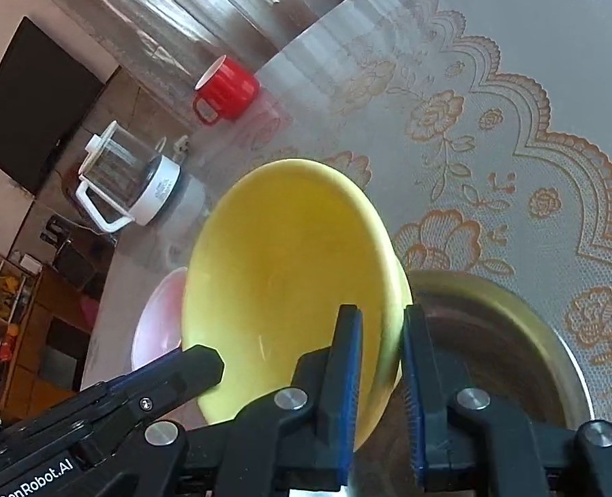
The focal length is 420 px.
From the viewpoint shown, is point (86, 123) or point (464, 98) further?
point (86, 123)

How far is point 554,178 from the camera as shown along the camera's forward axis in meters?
0.215

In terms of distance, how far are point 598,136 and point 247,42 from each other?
1757mm

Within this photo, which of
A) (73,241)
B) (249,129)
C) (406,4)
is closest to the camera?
(406,4)

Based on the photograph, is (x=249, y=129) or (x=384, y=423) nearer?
(x=384, y=423)

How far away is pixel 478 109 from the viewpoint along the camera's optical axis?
0.955ft

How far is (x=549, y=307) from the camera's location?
185mm

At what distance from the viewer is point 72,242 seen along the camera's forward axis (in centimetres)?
244.7

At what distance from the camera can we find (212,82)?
0.644 meters

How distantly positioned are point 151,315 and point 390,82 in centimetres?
34.4

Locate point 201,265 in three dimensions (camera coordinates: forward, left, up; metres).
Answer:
(0.191, 0.049, -0.008)

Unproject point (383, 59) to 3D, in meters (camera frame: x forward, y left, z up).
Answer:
(0.438, -0.084, 0.215)

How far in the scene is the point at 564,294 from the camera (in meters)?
0.182

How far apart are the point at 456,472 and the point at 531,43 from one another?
0.340m

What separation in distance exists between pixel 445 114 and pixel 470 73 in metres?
0.048

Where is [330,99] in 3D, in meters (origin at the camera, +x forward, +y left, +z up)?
(0.474, -0.026, 0.176)

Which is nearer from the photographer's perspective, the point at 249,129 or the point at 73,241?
the point at 249,129

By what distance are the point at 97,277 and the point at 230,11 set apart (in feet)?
6.263

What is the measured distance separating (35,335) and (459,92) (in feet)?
10.023

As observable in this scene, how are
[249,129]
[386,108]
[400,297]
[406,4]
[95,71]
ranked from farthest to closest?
[95,71]
[249,129]
[406,4]
[386,108]
[400,297]

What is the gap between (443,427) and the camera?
0.073 m

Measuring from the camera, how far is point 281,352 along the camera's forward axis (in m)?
0.190

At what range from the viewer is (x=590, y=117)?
0.211 m
